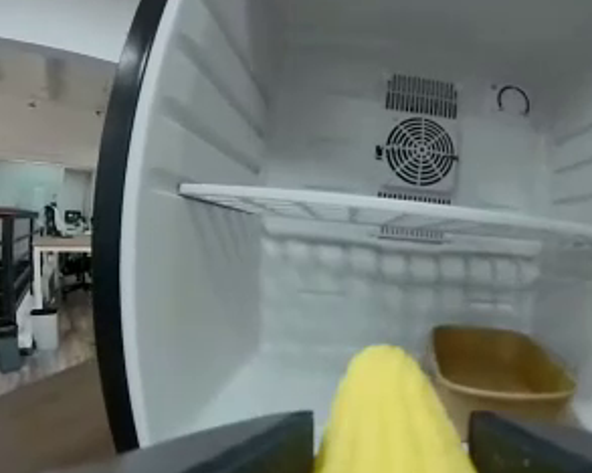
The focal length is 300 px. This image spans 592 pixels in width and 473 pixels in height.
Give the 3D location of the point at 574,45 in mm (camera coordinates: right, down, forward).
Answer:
(291, -230, 220)

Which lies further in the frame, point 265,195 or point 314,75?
point 314,75

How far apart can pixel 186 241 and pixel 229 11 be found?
0.17 meters

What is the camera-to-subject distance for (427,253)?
0.33 metres

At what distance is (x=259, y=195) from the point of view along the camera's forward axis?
184 millimetres

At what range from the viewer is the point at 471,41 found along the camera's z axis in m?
0.29

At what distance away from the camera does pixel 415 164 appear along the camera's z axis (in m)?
0.33

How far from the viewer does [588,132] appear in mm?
224

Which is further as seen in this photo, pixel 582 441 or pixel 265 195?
pixel 265 195

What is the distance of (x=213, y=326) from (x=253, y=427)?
160mm

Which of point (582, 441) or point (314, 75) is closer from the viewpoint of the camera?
point (582, 441)

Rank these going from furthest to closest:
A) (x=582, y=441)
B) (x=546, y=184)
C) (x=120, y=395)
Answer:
(x=546, y=184)
(x=120, y=395)
(x=582, y=441)

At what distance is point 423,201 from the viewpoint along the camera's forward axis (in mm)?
330

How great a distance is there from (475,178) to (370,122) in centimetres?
14.5

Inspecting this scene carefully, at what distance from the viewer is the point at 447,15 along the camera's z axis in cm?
26.4

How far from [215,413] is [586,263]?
37.9 cm

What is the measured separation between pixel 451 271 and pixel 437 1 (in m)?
0.30

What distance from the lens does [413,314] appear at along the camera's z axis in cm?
33.3

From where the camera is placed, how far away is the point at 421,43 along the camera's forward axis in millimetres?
319

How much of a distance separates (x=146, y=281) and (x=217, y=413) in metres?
0.13

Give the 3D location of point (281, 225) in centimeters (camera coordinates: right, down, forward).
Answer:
(-1.7, -1.3, 35.9)

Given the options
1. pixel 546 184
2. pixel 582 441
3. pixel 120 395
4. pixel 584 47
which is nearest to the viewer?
pixel 582 441

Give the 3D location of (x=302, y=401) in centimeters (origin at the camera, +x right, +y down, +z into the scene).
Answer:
(0.0, 14.4, 24.9)
